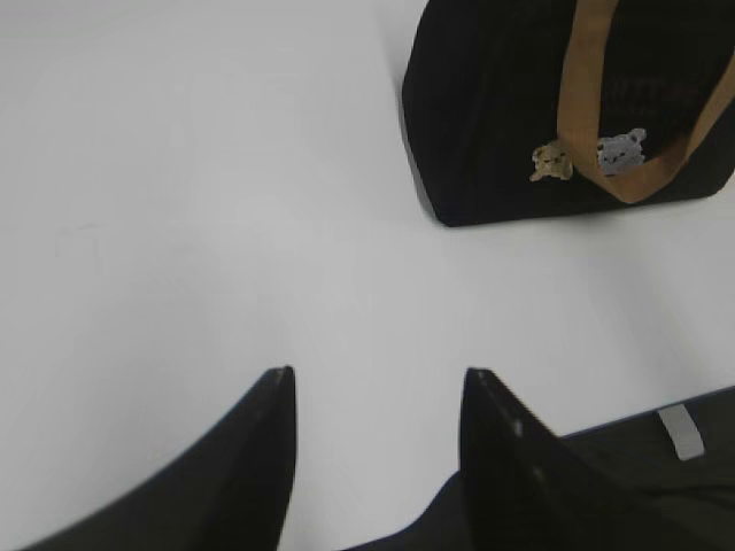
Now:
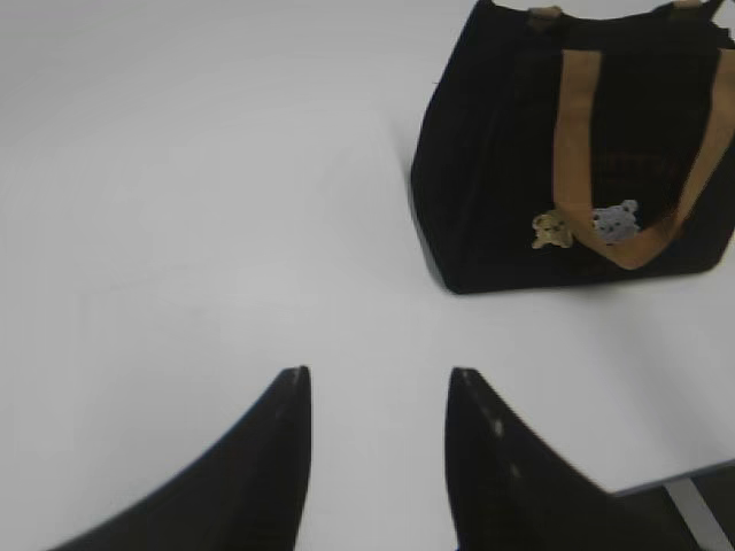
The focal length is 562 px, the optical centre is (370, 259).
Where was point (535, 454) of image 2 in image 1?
on the gripper
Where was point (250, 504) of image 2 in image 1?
on the gripper
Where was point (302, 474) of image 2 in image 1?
on the gripper
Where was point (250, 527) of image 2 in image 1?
on the gripper
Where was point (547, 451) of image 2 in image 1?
on the gripper
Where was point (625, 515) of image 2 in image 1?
on the gripper
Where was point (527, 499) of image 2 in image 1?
on the gripper
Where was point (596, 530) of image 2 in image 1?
on the gripper
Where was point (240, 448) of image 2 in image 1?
on the gripper
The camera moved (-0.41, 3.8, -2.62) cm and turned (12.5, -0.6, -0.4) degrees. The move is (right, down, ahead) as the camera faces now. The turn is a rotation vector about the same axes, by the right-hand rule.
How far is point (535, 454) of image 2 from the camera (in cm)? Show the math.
Same point in image 1: it moves with the camera, so can't triangulate
Depth by eye ≈ 8.4 cm
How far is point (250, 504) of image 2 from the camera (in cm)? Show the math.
Same point in image 1: it moves with the camera, so can't triangulate
Depth by eye ≈ 7.2 cm
